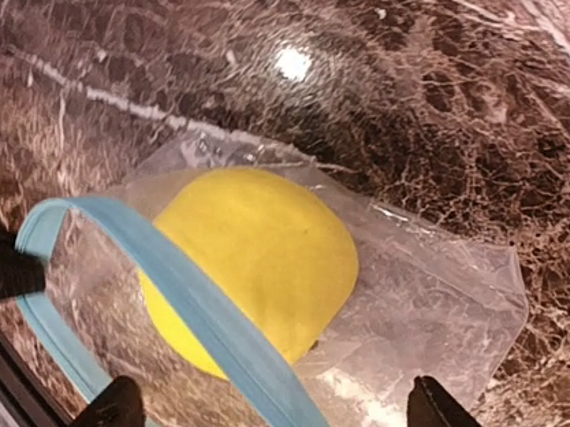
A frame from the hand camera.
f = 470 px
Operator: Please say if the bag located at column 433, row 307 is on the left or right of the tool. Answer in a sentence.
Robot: The lateral correction needed for the bag located at column 433, row 307 is to the right.
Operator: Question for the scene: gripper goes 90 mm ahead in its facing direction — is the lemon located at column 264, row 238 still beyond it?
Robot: No
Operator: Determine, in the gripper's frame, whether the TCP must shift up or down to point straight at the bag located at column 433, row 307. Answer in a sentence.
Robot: For pointing at the bag located at column 433, row 307, the required vertical shift in the gripper's own frame is down.
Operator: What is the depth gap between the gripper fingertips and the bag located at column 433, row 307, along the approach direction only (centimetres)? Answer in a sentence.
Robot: The gripper's remaining advance to be level with the bag located at column 433, row 307 is 8.8 cm.
